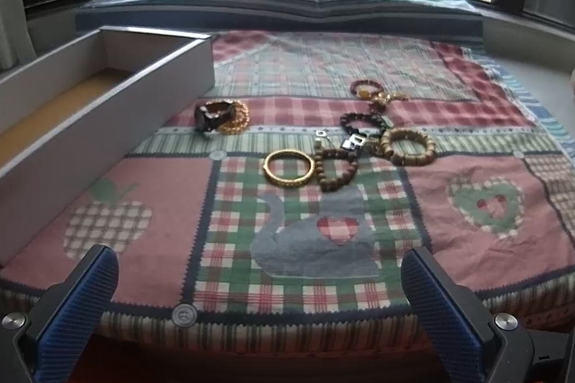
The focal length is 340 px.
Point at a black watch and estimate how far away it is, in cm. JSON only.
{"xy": [212, 114], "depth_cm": 52.9}
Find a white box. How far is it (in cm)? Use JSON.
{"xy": [27, 188], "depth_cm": 31.8}
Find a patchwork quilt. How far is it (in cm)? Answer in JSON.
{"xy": [234, 263], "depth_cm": 31.5}
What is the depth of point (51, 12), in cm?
86.9
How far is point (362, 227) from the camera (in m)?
0.35
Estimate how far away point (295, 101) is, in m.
0.57
